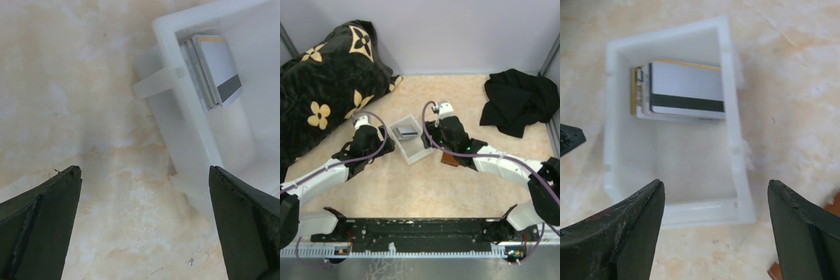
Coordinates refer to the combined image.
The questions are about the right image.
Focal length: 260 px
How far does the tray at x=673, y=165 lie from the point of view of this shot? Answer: It's 29.5 cm away.
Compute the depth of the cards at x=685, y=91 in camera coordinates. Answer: The cards at x=685, y=91 sits about 26.3 cm away.
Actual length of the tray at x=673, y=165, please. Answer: Probably 18.3 cm.
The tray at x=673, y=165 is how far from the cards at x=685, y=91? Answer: 8.4 cm
